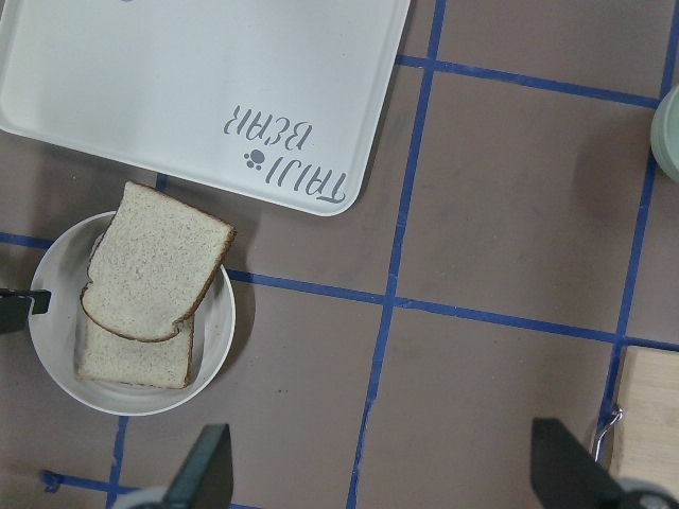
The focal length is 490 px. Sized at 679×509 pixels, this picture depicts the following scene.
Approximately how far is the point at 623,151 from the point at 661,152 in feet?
0.126

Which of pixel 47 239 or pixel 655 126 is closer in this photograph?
pixel 655 126

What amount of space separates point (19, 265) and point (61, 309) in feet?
0.210

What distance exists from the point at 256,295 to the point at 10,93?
0.316 metres

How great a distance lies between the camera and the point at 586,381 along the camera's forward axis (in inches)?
19.70

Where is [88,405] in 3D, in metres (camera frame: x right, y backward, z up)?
(-0.243, -0.473, -0.145)

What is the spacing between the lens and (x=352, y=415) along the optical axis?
1.647 feet

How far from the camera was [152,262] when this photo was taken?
0.455 meters

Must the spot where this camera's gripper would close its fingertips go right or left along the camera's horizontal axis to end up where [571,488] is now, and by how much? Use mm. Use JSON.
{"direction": "right", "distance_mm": 44}

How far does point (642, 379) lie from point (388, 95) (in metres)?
0.376

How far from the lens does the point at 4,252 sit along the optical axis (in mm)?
497

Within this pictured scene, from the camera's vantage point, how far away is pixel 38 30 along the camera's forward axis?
0.485m

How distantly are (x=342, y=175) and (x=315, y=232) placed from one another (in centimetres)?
6.3

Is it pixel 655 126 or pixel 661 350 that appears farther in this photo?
pixel 661 350

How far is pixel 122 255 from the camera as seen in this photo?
0.454 metres

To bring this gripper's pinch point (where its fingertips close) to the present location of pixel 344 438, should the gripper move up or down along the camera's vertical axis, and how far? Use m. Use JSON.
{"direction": "down", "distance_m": 0.130}

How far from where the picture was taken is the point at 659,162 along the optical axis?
1.536 ft

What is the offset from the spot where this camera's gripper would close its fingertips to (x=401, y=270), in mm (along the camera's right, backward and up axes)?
(48, -336, 41)

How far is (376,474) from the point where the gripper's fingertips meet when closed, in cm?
38.3

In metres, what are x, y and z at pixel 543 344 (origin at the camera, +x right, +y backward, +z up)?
(0.204, -0.499, -0.091)

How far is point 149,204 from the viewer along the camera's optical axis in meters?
0.453

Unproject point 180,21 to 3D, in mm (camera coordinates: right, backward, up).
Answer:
(-158, -485, 229)

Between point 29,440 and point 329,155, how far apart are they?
1.391 ft

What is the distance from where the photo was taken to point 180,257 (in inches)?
17.95
